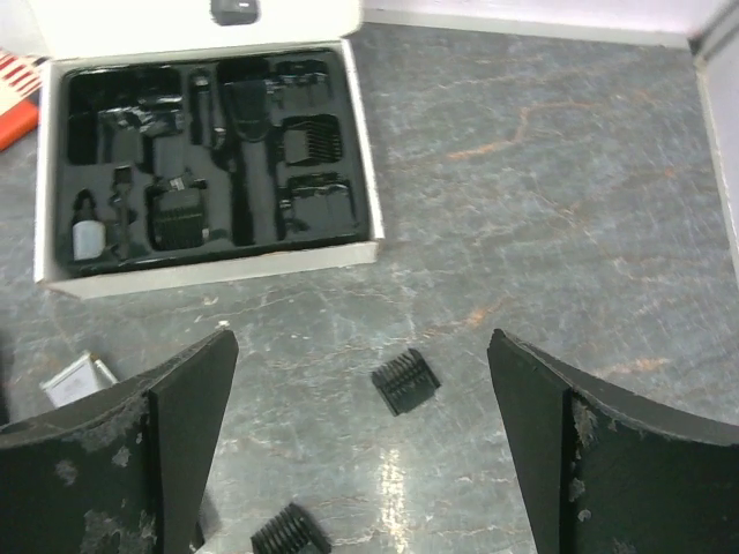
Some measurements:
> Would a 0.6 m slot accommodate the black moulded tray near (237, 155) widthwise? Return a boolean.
true
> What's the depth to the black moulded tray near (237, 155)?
40.1 cm
